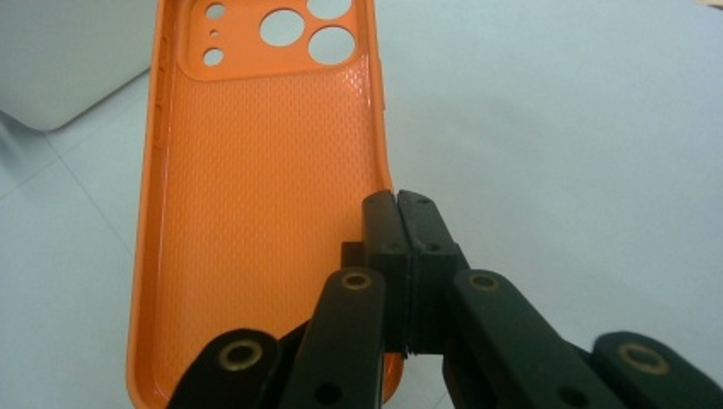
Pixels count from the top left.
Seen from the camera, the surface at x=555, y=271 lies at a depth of 0.190 meters.
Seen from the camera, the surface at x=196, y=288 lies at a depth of 0.132 meters.
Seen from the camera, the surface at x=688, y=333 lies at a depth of 0.169 meters.
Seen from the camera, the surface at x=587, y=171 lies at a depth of 0.214 meters.
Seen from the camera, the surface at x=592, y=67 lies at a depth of 0.249 meters.
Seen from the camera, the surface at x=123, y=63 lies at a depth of 0.287 meters.
